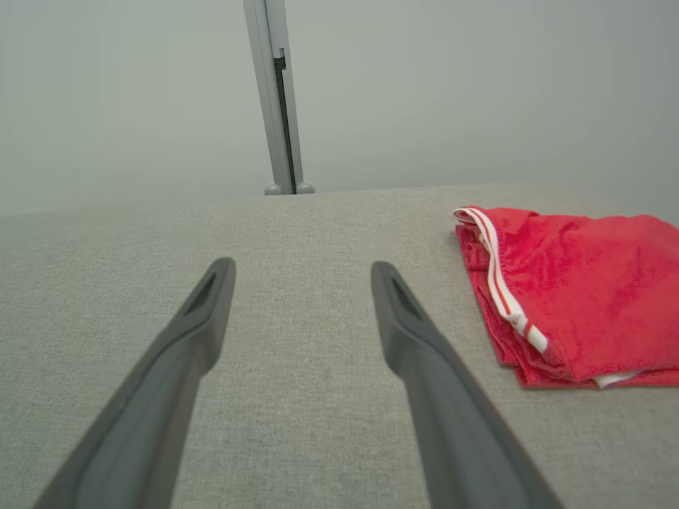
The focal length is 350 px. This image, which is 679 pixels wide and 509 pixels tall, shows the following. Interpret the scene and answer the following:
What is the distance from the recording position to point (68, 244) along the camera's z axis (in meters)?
0.365

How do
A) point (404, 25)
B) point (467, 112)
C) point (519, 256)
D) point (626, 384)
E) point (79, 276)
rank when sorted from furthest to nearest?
1. point (467, 112)
2. point (404, 25)
3. point (79, 276)
4. point (519, 256)
5. point (626, 384)

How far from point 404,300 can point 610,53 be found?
0.739m

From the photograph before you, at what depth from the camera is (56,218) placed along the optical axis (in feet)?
1.428

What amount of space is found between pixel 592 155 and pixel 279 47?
619 millimetres

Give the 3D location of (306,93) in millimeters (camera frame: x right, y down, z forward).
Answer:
(-61, -296, 626)

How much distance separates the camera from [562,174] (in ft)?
2.335

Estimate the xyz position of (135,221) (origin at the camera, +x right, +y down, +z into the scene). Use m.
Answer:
(-0.251, -0.041, 0.402)

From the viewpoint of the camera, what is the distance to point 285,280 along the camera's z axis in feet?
0.964

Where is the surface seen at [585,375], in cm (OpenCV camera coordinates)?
(13.7, 6.8, 20.3)

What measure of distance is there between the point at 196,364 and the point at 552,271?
27.3cm

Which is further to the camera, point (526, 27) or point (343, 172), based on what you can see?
point (343, 172)

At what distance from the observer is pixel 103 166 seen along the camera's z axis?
71.1 cm

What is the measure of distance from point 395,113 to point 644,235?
1.493ft

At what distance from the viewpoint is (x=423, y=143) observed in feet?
2.232

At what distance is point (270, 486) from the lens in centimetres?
17.4

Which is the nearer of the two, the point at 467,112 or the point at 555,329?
the point at 555,329

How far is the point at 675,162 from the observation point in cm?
69.4

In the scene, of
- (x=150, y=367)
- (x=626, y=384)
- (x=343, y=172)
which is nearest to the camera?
(x=150, y=367)

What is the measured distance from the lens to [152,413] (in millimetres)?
58

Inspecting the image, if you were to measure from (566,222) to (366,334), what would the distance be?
195mm

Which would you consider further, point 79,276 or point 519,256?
point 79,276

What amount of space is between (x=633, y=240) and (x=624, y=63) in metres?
0.500
